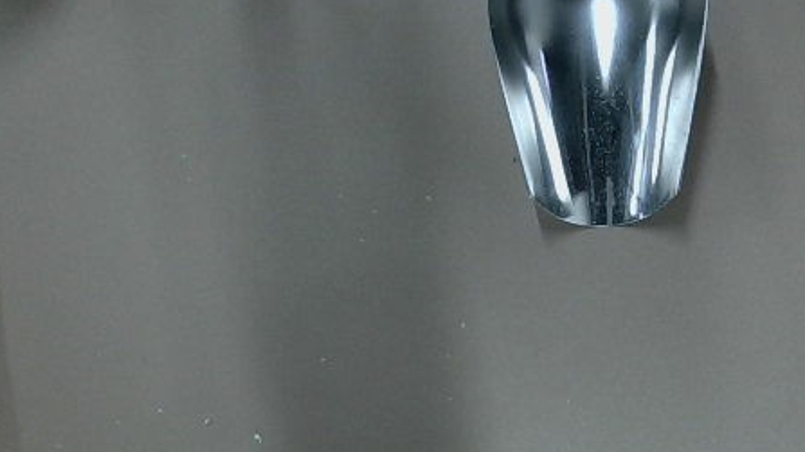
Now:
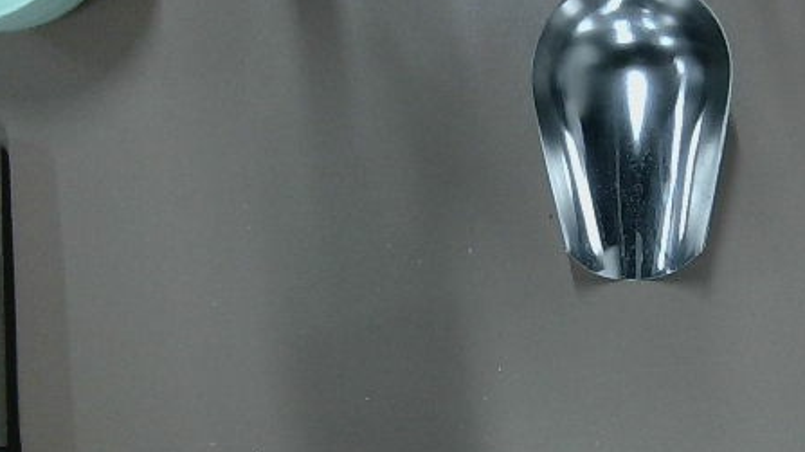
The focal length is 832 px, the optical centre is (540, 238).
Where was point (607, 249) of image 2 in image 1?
[576, 194]
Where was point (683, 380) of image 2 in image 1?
[660, 333]
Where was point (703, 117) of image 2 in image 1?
[676, 47]
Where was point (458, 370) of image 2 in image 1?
[419, 327]
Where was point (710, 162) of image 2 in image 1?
[685, 98]
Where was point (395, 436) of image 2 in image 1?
[354, 399]
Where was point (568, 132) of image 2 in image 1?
[529, 66]
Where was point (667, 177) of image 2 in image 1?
[638, 114]
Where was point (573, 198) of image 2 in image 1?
[537, 140]
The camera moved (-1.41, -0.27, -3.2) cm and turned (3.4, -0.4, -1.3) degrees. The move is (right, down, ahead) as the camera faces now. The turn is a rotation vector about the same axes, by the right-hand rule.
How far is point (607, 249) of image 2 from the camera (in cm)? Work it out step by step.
Match in image 1: (576, 194)
Lens distortion: small
Corrected for the turn = (576, 194) rotated by (-3.4, 0.4, 1.3) degrees = (582, 244)
Disparity in x = 582 - 607 = -25 px
Pixels from centre = 582 - 540 = 42 px
Depth = (focal length * move right - pixels from centre * move ahead) / disparity = (832 * (-1.41) - 42 * (-3.2)) / (-25) = (-1173.12 - (-134.4)) / (-25) = -1038.72 / (-25) = 41.5 cm
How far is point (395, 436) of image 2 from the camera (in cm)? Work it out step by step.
Match in image 1: (354, 399)
Lens distortion: small
Corrected for the turn = (354, 399) rotated by (-3.4, 0.4, 1.3) degrees = (353, 446)
Disparity in x = 353 - 395 = -42 px
Pixels from centre = 353 - 540 = -187 px
Depth = (focal length * move right - pixels from centre * move ahead) / disparity = (832 * (-1.41) - (-187) * (-3.2)) / (-42) = (-1173.12 - 598.4) / (-42) = -1771.52 / (-42) = 42.2 cm
